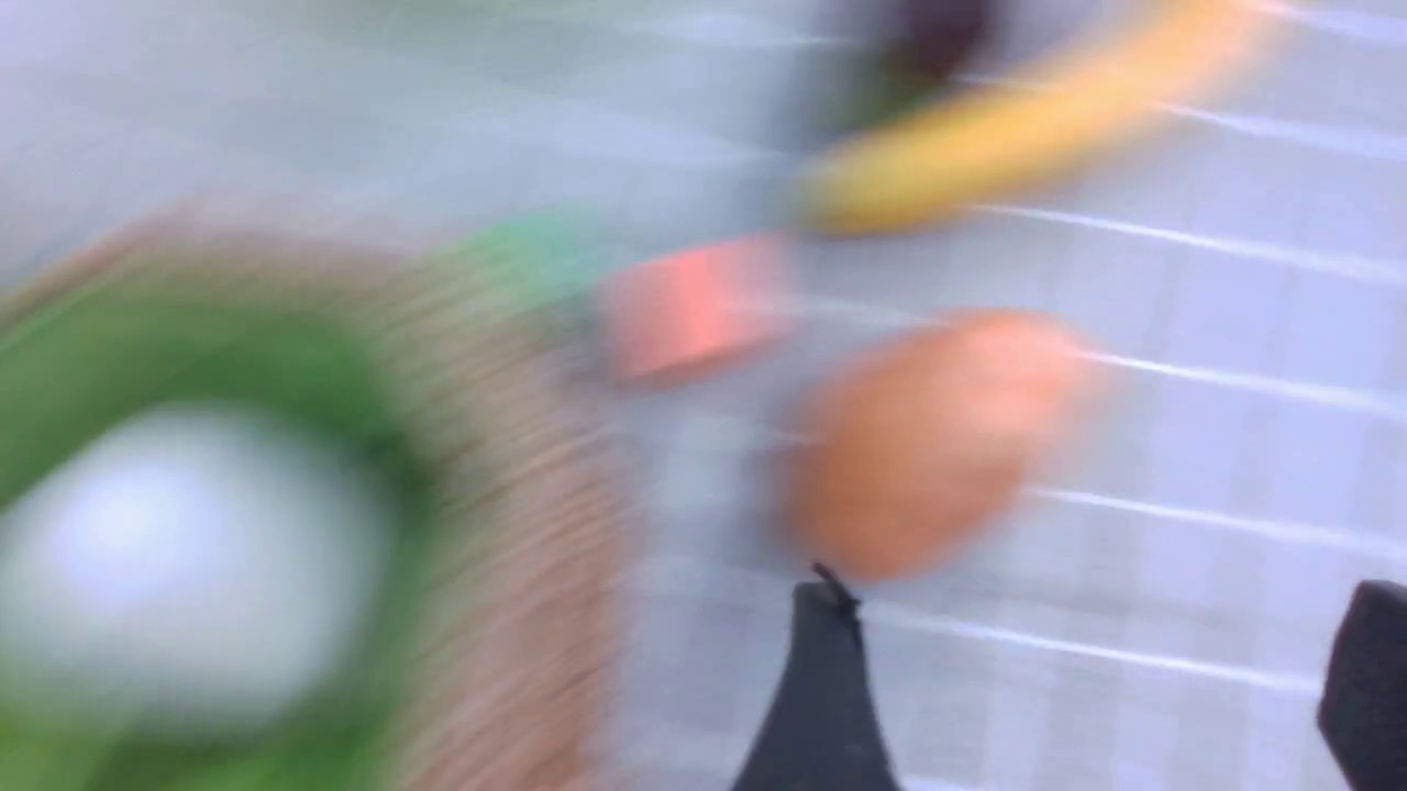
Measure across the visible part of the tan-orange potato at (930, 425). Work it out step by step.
True span ≈ 5.8 cm
Edges: (875, 352), (1000, 518)
Span in the image = √((1000 − 875)² + (518 − 352)²) = 208 px
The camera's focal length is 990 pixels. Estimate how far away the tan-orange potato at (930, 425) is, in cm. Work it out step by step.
Distance = focal length × true span / span in the image = 990 × 5.8 / 208 = 27.6 cm
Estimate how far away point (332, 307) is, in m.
0.239
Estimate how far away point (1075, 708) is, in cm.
30.6
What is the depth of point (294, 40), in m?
0.397
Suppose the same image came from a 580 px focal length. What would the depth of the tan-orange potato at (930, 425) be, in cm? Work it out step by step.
Distance = focal length × true span / span in the image = 580 × 5.8 / 208 = 16.2 cm
